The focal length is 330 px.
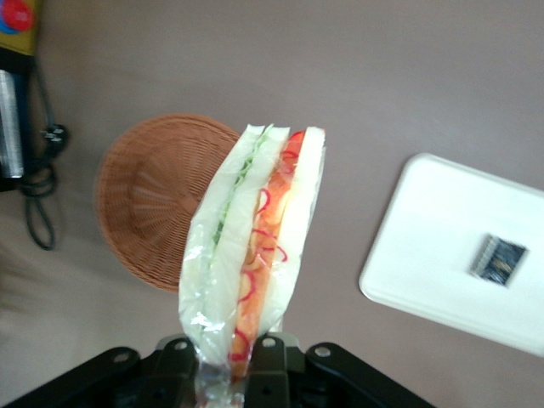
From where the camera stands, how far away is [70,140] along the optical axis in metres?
0.57

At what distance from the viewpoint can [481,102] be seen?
0.51 m

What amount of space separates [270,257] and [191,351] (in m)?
0.04

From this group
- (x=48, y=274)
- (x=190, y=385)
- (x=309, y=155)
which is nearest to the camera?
(x=190, y=385)

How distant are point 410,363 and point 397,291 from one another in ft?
0.49

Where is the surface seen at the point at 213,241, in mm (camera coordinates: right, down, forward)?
(-24, 13, 129)

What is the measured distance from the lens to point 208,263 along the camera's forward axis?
0.12 metres

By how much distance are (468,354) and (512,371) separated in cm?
8.5

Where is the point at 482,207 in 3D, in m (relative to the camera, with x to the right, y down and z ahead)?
(0.346, -0.001, 0.544)

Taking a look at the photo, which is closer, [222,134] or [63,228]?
[222,134]

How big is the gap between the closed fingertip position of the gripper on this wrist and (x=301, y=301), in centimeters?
45.8

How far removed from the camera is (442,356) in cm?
60.5

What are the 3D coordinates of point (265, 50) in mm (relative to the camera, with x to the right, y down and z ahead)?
(-14, -249, 519)

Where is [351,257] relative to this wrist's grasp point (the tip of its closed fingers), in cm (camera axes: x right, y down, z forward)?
(14.7, 3.3, 41.5)

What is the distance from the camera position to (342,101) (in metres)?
0.53

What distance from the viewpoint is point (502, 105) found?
512 millimetres

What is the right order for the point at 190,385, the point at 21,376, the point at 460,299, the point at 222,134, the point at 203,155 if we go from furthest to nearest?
1. the point at 21,376
2. the point at 460,299
3. the point at 203,155
4. the point at 222,134
5. the point at 190,385

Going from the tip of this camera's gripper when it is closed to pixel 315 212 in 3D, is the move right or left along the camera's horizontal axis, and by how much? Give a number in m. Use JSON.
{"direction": "right", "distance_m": 0.083}

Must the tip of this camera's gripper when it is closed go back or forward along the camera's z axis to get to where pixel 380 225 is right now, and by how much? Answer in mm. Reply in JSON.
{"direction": "forward", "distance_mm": 400}

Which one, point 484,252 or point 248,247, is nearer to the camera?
point 248,247

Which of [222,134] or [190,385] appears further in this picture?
[222,134]

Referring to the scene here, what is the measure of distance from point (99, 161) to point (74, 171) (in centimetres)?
5.1

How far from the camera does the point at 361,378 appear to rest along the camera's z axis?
0.10 metres

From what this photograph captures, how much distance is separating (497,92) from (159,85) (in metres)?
0.54

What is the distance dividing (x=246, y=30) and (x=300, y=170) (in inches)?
17.78

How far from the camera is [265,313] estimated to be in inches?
4.65

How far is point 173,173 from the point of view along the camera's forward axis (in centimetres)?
55.6
